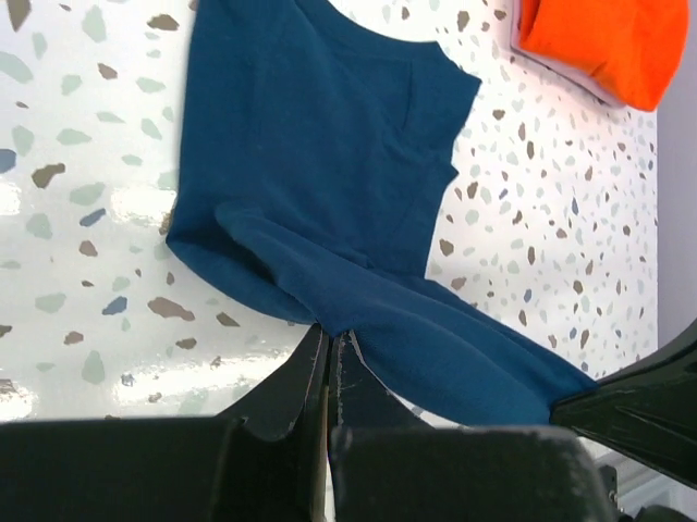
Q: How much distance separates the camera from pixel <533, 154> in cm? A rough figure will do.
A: About 48 centimeters.
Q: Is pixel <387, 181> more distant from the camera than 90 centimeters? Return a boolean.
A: False
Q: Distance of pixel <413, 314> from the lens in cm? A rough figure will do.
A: About 17 centimeters.
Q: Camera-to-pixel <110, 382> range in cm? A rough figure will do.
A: About 27 centimeters.
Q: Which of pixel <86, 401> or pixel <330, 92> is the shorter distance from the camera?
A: Pixel <86, 401>.
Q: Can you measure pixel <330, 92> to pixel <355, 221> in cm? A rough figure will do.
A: About 10 centimeters.
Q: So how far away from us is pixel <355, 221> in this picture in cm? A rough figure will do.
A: About 35 centimeters.
